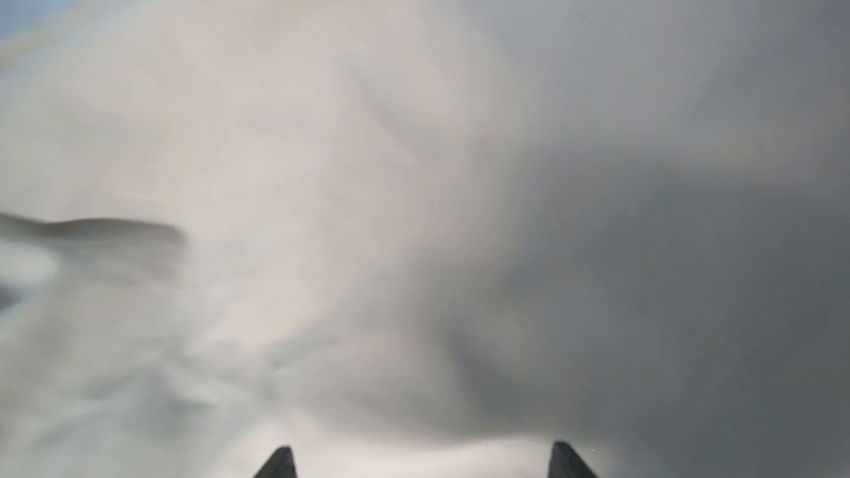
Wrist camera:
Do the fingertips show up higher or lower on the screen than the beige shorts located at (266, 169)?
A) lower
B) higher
A
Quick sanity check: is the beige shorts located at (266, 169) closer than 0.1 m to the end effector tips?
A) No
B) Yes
A
